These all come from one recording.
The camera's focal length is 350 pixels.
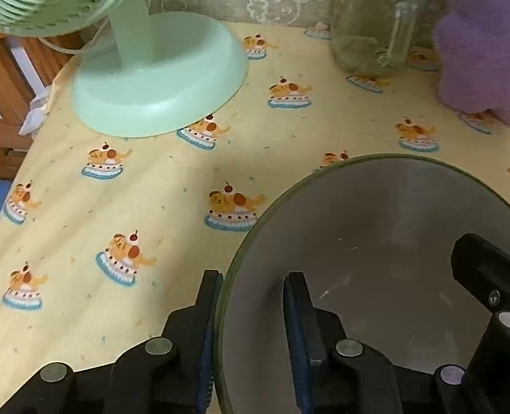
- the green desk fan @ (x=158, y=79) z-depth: 27.2cm
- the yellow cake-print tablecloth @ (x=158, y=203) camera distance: 23.6cm
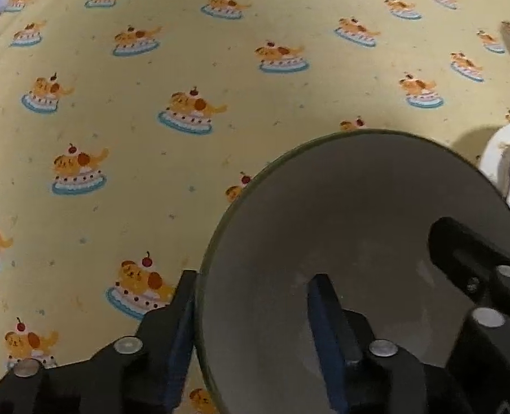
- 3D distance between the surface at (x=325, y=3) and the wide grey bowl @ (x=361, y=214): 24.0cm
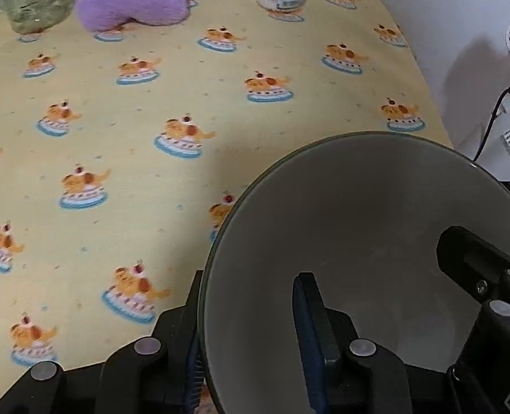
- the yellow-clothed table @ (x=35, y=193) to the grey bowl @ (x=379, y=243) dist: 23.6cm
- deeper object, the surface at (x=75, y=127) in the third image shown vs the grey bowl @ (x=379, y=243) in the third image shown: The surface at (x=75, y=127) in the third image shown
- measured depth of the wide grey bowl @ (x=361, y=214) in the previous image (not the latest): 13.0cm
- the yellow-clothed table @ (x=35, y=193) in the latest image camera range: 22.4cm
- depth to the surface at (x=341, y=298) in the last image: 14.1cm
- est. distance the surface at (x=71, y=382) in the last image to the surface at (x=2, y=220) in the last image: 21.1cm
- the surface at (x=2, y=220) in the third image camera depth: 21.4cm
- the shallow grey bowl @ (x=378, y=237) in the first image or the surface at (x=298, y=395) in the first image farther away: The shallow grey bowl @ (x=378, y=237) in the first image
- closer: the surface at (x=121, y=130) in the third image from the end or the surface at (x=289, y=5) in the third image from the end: The surface at (x=121, y=130) in the third image from the end
